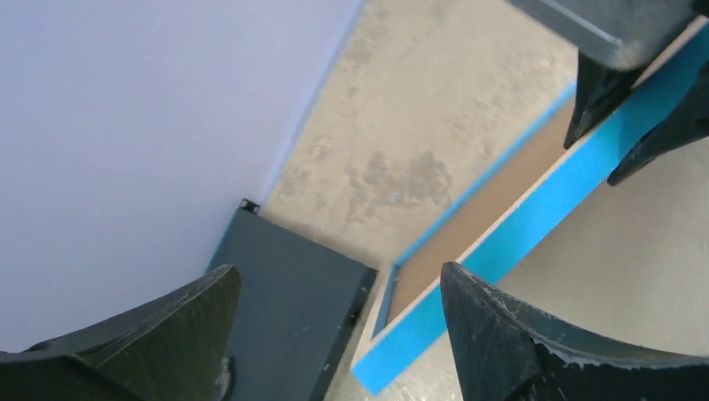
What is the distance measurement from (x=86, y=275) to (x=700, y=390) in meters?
0.63

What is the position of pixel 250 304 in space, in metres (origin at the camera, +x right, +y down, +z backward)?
(-0.159, 0.160, -0.577)

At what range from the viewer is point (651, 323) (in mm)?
377

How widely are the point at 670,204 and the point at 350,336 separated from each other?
16.33 inches

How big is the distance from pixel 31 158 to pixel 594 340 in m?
0.57

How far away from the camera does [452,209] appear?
511 millimetres

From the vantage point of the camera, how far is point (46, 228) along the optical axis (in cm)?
47.1

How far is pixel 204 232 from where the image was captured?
2.109 feet

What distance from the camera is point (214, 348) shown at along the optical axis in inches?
4.74

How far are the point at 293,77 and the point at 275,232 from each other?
298 mm

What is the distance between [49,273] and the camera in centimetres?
48.5

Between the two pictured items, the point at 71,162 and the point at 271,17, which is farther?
the point at 271,17

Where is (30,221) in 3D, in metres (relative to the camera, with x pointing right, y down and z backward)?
(-0.392, 0.026, -0.457)

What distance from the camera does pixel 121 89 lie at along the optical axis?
0.50m

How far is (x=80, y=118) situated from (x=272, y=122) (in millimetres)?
300

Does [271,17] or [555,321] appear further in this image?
[271,17]

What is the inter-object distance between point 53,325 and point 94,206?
16.9 centimetres

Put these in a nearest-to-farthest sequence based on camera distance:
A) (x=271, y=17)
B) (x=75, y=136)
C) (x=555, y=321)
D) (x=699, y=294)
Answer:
1. (x=555, y=321)
2. (x=699, y=294)
3. (x=75, y=136)
4. (x=271, y=17)

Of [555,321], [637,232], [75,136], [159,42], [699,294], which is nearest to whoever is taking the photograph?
[555,321]

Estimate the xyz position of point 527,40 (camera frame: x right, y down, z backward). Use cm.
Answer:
(26.0, -24.0, -56.3)

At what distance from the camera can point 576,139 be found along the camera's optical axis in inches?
7.85

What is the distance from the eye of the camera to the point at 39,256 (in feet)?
1.55

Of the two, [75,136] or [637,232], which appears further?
[75,136]
